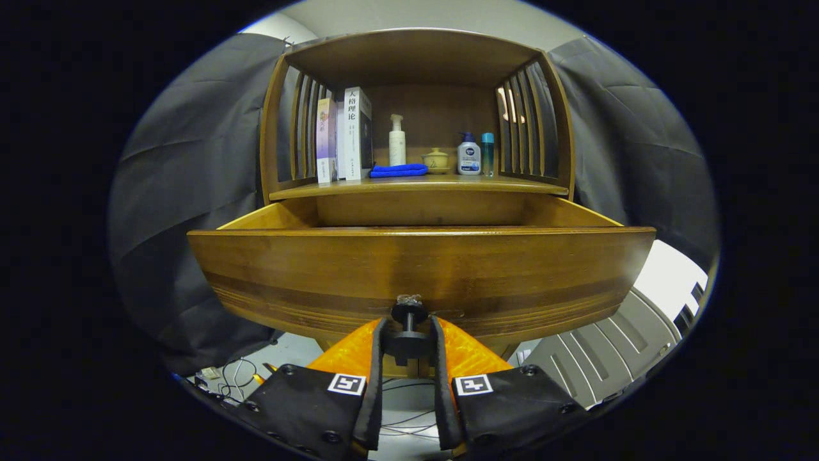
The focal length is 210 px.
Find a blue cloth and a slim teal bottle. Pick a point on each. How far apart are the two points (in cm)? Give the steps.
Blue cloth: pixel (398, 170), depth ~ 46.4 cm
Slim teal bottle: pixel (487, 153), depth ~ 50.6 cm
Difference in the image plane ~ 25.1 cm
Depth difference = 50.6 - 46.4 = 4.2 cm
Total distance = sqrt(difference in the image plane**2 + depth difference**2) = sqrt(25.1**2 + 4.2**2) = 25.4 cm
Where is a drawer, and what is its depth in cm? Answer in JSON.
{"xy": [422, 275], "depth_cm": 14.5}
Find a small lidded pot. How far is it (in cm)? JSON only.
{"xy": [437, 160], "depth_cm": 51.2}
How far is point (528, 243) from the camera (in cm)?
13.4
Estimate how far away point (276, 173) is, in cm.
31.1
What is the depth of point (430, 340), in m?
0.11
